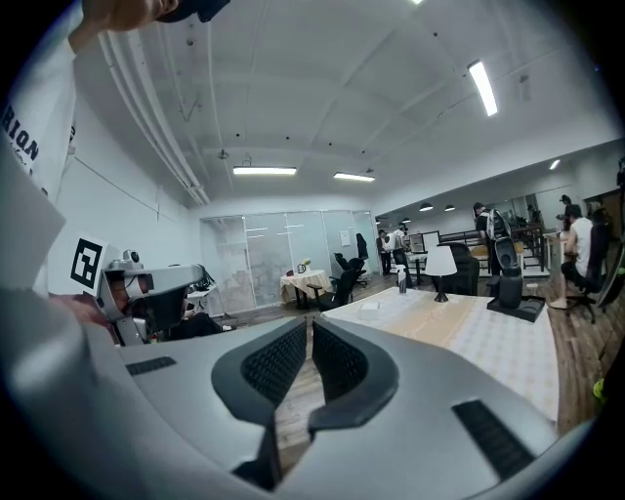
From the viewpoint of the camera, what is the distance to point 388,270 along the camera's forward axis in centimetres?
495.0

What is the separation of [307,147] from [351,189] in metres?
2.38

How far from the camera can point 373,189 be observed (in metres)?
5.04

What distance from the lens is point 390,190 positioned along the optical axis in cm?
437.3

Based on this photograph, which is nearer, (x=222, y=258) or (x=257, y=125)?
(x=257, y=125)

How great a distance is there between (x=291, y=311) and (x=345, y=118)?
173.46 inches

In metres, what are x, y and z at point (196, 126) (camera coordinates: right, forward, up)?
(-2.128, 1.918, 2.267)

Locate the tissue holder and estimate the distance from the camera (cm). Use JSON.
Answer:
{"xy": [371, 309], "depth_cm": 83.4}

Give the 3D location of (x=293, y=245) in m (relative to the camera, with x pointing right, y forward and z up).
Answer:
(-0.429, 4.016, 0.008)

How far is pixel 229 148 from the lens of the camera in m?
2.61

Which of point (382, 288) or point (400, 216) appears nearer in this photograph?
point (382, 288)

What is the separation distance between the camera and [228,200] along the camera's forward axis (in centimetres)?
347.8

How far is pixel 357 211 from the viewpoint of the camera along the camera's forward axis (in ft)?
16.30

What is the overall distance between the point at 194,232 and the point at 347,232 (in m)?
4.36

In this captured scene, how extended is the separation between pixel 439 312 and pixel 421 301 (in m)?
0.21

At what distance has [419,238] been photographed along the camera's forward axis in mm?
3102

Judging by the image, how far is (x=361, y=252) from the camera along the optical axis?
463.3 centimetres

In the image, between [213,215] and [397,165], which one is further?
[397,165]
